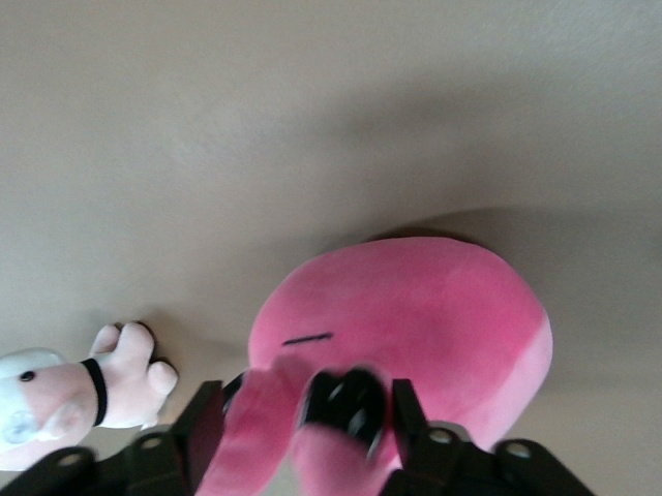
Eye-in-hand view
Point to a pink toy, then give the depth in cm. (Use "null" if it's out of view.) (414,320), 18.4 cm
Report the depth value at the spot at (389,193). Report lengths in cm. 29.1
